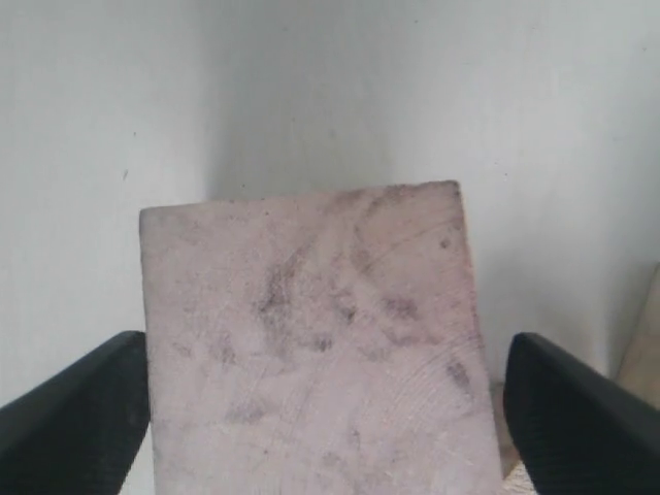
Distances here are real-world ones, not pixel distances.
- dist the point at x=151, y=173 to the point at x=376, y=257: 12.0 cm.
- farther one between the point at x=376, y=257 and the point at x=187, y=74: The point at x=187, y=74.
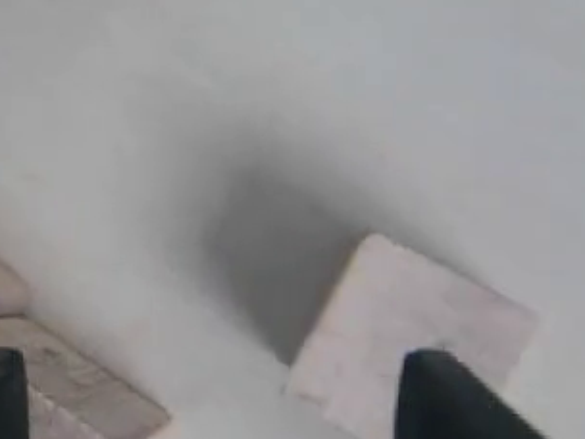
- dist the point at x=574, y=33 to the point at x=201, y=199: 10.2 cm.
